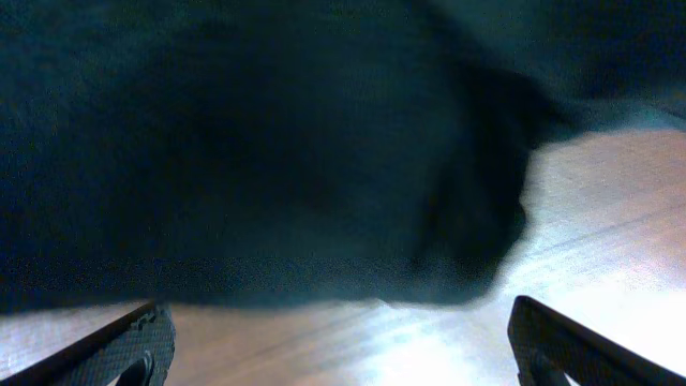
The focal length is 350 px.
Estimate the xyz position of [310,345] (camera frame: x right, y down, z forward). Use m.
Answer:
(-0.014, 0.061, 0.138)

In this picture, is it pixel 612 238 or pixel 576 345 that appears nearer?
pixel 576 345

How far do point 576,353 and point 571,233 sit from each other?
129 millimetres

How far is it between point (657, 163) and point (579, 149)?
69 millimetres

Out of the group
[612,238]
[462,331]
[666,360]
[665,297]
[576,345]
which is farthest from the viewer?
[666,360]

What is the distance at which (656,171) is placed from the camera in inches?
7.46

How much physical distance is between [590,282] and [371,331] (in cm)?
14.1

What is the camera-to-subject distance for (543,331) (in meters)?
0.080

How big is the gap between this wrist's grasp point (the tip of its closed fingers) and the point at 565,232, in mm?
139

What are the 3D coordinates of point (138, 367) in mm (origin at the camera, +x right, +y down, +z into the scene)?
(-49, 41, 82)

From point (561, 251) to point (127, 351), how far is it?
19.0 centimetres

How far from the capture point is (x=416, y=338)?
0.522ft

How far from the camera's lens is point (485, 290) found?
0.166 meters

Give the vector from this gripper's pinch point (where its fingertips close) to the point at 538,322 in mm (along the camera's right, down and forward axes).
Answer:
(47, -3, -13)

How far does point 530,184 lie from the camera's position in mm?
154

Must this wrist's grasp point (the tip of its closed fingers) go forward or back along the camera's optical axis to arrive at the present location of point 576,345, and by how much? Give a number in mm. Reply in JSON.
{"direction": "back", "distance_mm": 26}

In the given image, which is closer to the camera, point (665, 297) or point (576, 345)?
point (576, 345)

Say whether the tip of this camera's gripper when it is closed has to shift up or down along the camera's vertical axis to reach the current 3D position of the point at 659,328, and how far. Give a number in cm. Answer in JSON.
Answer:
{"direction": "down", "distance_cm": 6.7}

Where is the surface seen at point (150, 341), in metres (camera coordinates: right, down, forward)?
(-0.047, 0.036, 0.084)

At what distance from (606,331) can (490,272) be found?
0.135 meters

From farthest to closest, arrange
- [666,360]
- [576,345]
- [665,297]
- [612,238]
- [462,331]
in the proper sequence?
[666,360] > [665,297] > [612,238] > [462,331] > [576,345]

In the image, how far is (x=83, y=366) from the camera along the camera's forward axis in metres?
0.063

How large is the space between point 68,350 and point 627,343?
0.318m

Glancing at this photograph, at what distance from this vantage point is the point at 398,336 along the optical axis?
15.4cm

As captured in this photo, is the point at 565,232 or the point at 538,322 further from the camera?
the point at 565,232

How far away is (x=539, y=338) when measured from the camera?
0.082 m

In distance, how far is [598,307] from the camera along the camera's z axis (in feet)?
0.700
